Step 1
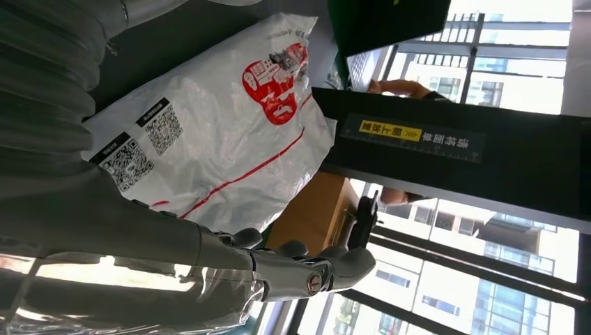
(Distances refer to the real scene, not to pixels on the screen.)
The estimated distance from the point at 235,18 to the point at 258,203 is 20.7 centimeters.
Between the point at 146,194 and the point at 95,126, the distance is 6.5 centimeters.
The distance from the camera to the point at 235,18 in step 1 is 33.4 centimeters.
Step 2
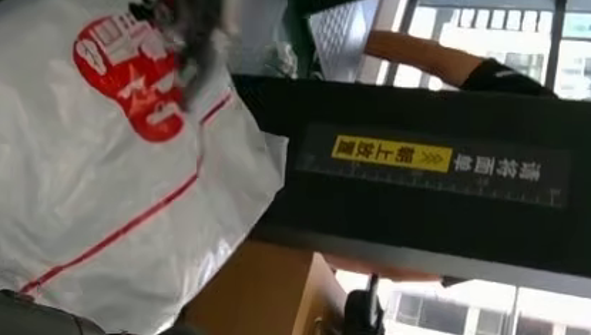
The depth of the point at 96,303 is 30.8 centimeters.
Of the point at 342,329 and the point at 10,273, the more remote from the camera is the point at 342,329.
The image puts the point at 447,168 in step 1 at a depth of 41.6 centimeters.
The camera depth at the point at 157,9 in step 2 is 33.2 centimeters.
